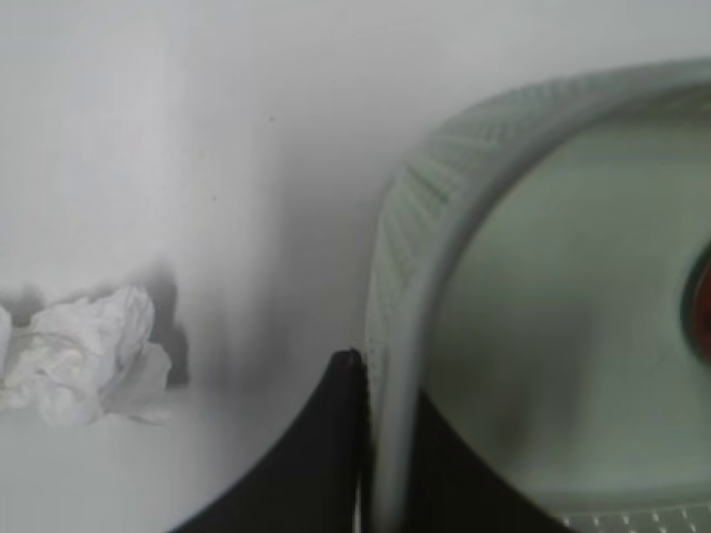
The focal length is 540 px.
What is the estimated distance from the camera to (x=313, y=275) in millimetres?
184

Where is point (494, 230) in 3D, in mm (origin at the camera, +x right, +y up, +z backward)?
(40, 6, -158)

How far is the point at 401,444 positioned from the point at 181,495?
0.139 m

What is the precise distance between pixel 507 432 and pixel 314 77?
5.02 inches

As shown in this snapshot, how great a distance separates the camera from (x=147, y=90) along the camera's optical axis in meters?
0.164

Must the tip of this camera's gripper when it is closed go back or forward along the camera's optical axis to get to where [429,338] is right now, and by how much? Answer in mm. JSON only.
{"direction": "forward", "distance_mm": 41}

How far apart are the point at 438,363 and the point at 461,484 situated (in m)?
0.093

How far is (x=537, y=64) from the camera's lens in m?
0.185

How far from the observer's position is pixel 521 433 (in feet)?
0.570

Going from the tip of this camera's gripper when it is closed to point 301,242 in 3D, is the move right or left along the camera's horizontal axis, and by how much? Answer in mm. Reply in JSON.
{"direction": "left", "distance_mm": 21}

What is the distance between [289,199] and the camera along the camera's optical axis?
0.585 feet

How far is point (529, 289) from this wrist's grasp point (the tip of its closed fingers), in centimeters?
6.9

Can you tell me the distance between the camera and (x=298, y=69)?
17.1 centimetres

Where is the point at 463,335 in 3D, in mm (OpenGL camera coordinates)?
(31, -25, -163)

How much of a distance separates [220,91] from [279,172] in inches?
1.18

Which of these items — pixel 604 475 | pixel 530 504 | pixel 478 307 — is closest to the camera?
pixel 530 504

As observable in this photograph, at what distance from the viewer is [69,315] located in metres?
0.159

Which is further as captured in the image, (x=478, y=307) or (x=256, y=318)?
(x=256, y=318)

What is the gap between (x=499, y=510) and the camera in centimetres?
6.5

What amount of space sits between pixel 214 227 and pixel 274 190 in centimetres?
2.3

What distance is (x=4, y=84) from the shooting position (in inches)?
6.16

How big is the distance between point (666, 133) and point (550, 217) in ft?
0.138

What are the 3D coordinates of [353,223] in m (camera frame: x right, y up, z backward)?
(-0.002, 0.009, -0.183)

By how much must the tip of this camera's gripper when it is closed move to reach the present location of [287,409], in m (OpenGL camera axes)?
(-0.027, -0.023, -0.071)

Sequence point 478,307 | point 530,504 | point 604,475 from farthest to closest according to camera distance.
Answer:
1. point 604,475
2. point 478,307
3. point 530,504

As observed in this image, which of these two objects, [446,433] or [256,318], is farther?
[256,318]
